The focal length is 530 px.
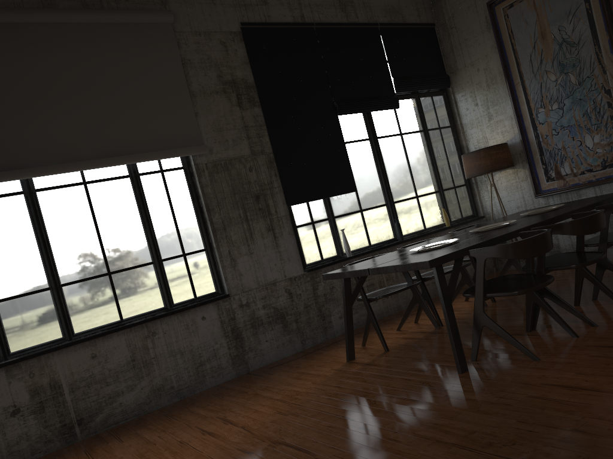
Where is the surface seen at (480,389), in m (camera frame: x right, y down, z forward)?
(1.32, 1.09, 4.02)

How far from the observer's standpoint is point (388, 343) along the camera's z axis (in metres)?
6.16

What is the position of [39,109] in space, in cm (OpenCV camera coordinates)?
(-280, -144, 557)

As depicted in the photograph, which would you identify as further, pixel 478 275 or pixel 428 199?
pixel 428 199

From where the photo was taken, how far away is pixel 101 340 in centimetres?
566

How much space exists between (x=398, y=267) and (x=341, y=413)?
1365 mm

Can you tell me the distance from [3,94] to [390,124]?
535 centimetres

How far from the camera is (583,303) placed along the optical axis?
5.70 m

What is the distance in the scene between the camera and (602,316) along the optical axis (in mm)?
5060

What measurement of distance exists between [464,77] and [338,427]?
6.89m

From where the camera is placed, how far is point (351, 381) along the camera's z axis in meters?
5.08

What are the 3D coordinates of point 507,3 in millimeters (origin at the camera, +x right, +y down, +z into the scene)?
(3005, -3627, 7916)

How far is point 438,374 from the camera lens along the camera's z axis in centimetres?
462

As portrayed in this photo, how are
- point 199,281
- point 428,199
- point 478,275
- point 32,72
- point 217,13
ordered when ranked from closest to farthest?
point 478,275, point 32,72, point 199,281, point 217,13, point 428,199

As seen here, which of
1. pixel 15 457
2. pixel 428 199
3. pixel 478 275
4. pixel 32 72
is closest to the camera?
pixel 478 275

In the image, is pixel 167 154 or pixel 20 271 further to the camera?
pixel 167 154

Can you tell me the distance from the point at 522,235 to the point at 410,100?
4.43m

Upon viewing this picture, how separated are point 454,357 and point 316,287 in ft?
8.47

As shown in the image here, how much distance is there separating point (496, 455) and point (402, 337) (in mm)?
3258

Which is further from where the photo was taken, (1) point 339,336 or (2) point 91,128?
(1) point 339,336

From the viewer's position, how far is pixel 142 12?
242 inches

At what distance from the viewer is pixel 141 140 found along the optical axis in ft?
20.0

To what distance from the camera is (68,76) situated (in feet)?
18.9
